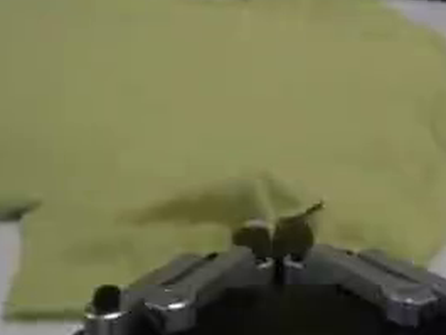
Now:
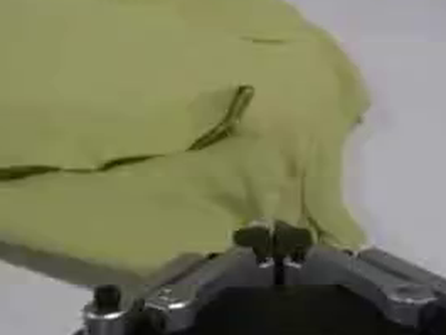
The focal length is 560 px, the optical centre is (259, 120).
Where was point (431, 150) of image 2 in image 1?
out of view
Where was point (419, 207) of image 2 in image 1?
out of view
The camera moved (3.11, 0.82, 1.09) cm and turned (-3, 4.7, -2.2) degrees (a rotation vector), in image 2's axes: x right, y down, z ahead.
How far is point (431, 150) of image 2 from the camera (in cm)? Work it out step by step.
Match in image 1: out of view, so can't triangulate
Depth: about 34.7 cm
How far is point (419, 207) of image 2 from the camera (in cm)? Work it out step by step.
Match in image 1: out of view, so can't triangulate
Depth: about 29.9 cm
